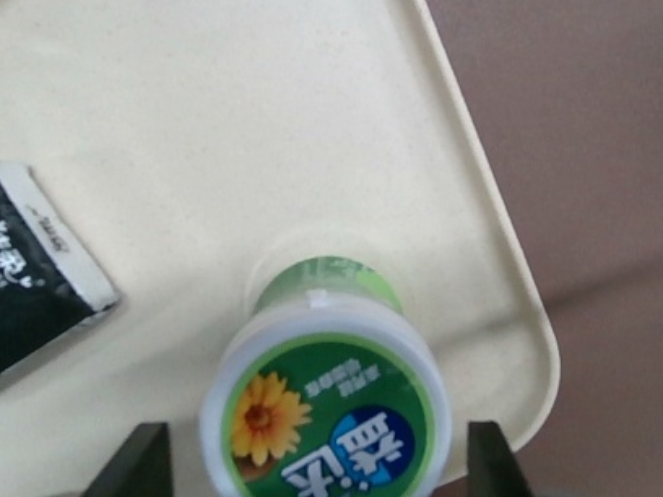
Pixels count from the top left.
Between the spot at pixel (179, 33) and the spot at pixel (372, 406), the one that comes first in depth is the spot at pixel (372, 406).
The real-world distance between the spot at pixel (420, 255) and the spot at pixel (372, 406) is approximately 8.7 cm.
Looking through the camera, the spot at pixel (225, 197) is about 21.0 cm away.
The spot at pixel (168, 140) lies at roughly 20.7 cm from the camera.
The distance between the camera and the spot at pixel (420, 255) comes out to 21.3 cm.
From the viewpoint of this photo, the spot at pixel (41, 484) is 22.4 cm away.
Judging by eye, the spot at pixel (312, 249) is 21.3 cm from the camera.
A string stretched from the spot at pixel (168, 140) to the spot at pixel (312, 249) would measure 6.0 cm.
